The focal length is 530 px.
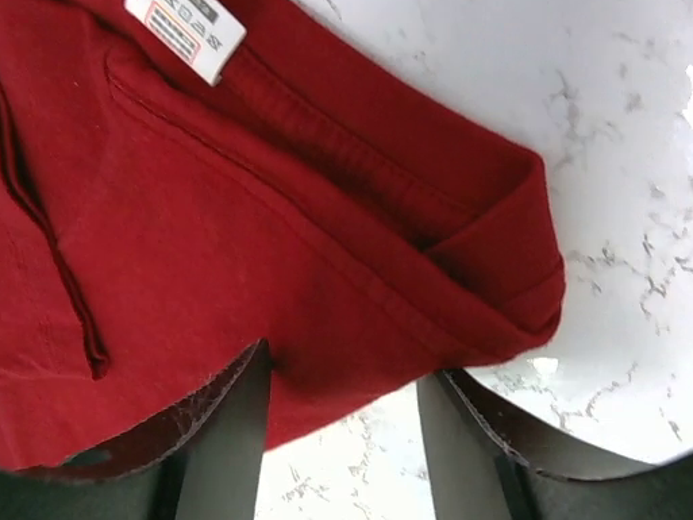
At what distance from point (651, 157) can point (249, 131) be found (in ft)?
0.303

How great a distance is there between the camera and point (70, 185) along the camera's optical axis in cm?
17.0

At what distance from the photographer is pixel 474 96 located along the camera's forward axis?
4.56 inches

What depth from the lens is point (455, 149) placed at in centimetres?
12.0

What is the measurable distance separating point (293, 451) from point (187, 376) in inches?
1.91

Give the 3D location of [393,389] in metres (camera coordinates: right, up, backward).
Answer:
(0.014, -0.038, -0.152)

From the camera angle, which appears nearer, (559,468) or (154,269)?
(559,468)

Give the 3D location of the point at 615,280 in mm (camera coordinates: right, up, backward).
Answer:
(62, -5, -121)

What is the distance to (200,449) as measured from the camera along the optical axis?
0.258ft

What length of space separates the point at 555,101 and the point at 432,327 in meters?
0.059

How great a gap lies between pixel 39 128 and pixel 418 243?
0.121 m

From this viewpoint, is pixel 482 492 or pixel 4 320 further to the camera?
pixel 4 320

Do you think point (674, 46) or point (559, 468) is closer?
point (559, 468)

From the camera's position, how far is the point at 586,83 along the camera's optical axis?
106 millimetres

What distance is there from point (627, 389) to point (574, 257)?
0.129 feet

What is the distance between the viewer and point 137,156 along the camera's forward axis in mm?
154

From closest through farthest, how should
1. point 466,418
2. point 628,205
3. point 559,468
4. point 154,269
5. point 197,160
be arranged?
point 559,468 < point 466,418 < point 628,205 < point 197,160 < point 154,269

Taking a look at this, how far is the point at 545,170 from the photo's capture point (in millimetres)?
114

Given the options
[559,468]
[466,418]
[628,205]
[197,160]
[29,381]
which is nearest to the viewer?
[559,468]

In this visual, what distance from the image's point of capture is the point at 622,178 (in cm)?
11.1

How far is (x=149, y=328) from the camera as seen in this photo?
0.187 metres

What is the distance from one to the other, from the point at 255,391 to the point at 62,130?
3.99 inches

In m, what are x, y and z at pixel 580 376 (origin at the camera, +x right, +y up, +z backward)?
(0.061, -0.030, -0.135)
